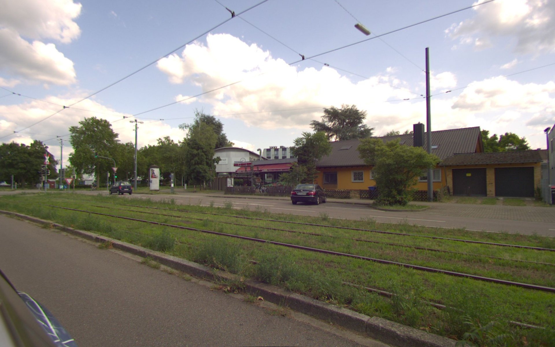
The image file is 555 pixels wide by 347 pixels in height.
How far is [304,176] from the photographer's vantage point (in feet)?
103

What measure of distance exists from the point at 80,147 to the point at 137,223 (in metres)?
76.3

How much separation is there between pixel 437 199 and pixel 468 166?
225 inches

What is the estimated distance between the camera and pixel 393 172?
18596 millimetres

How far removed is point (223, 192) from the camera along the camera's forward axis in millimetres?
42317

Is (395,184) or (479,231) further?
(395,184)

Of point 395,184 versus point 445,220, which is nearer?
point 445,220

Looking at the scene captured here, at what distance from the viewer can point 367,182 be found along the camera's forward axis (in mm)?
32268

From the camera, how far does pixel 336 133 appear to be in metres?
59.5

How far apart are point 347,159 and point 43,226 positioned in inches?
1202

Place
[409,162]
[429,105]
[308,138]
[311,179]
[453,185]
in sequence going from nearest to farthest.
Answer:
[409,162] → [429,105] → [453,185] → [311,179] → [308,138]

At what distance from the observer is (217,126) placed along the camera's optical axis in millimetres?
73205

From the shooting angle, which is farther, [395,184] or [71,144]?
[71,144]

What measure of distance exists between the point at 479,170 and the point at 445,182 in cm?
409

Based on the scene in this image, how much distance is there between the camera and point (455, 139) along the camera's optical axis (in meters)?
30.9

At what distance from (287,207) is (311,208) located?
5.06ft

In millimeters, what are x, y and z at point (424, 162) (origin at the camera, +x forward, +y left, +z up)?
(16143, -8455, 547)

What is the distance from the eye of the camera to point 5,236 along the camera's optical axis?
775 cm

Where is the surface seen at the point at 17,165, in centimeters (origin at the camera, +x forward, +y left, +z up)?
(7374, 6538, 175)

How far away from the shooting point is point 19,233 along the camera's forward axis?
8.20 m

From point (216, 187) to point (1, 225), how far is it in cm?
4182

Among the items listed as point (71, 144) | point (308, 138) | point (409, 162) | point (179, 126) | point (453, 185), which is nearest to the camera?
point (409, 162)

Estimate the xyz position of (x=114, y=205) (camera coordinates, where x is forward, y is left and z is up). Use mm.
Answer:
(18962, 10420, -2093)
